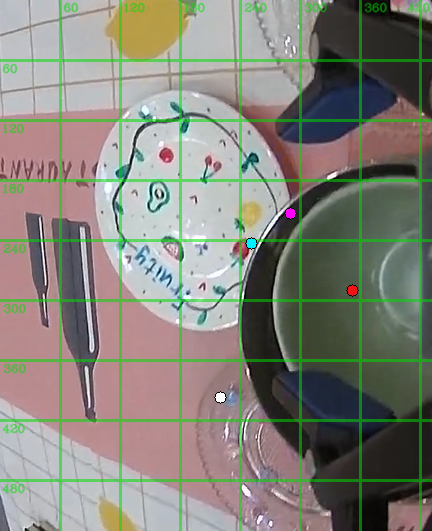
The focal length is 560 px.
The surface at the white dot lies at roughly 37 centimeters from the camera.
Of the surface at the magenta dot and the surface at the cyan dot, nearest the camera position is the surface at the magenta dot.
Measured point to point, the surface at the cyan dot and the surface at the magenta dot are 12 centimeters apart.
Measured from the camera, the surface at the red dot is 22 centimeters away.
